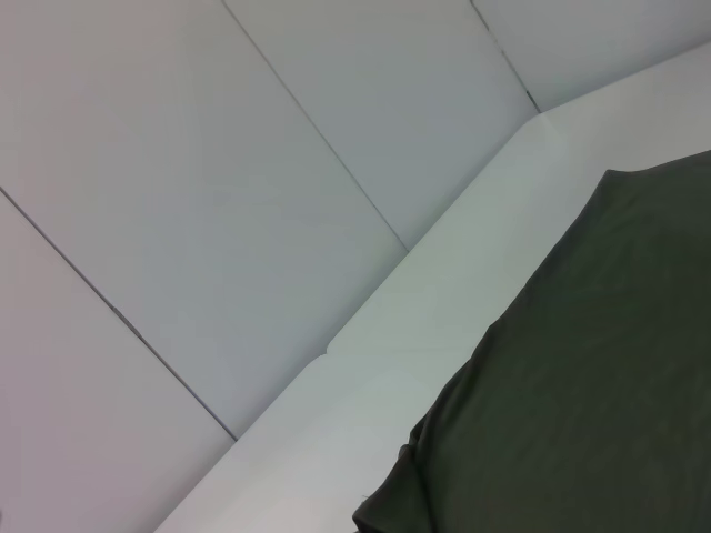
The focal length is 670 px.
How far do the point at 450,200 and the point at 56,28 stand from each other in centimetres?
61.3

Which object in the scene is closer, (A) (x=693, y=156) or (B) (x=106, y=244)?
(A) (x=693, y=156)

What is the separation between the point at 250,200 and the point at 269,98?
14.9 centimetres

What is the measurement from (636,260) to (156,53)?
0.63m

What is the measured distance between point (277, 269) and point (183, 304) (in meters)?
0.14

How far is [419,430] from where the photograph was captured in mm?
585

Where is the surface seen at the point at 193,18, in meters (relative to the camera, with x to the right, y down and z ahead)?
(-0.221, -0.331, 0.894)

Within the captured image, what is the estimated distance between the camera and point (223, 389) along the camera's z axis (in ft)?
2.93

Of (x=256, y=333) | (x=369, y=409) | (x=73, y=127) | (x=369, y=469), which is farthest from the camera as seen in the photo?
(x=256, y=333)

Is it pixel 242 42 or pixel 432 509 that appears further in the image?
pixel 242 42

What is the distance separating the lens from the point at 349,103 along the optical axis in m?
1.01

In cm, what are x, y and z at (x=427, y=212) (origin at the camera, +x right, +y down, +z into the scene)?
(10.5, -9.1, 107.9)

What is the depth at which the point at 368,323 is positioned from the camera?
35.56 inches

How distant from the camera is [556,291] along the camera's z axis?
633mm

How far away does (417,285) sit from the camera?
0.90 meters

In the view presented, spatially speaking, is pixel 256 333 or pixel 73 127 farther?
pixel 256 333

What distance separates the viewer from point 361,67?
3.359 ft

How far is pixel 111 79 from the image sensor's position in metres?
0.84

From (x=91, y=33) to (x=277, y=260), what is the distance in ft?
1.20

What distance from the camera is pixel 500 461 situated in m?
0.49

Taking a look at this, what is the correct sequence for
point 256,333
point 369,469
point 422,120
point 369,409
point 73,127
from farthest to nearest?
point 422,120
point 256,333
point 73,127
point 369,409
point 369,469

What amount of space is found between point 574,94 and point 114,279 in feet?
2.53

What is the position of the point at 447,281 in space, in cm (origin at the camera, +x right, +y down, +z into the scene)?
(10.7, 1.6, 84.3)
